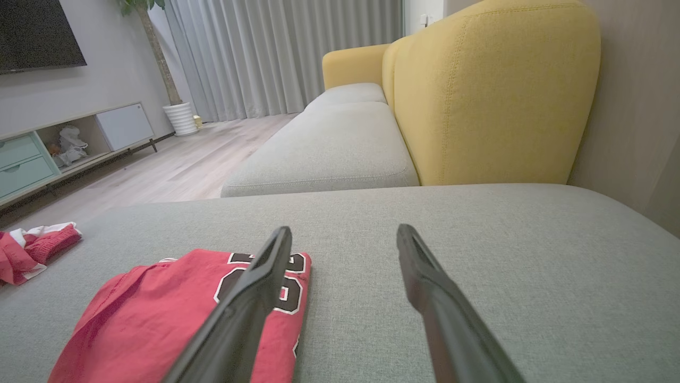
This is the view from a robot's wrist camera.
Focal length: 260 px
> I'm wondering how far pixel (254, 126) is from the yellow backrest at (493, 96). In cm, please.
Somewhere around 324 cm.
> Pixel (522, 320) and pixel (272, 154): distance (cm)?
Around 76 cm, point to point.
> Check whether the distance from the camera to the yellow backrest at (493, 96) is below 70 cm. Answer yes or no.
yes
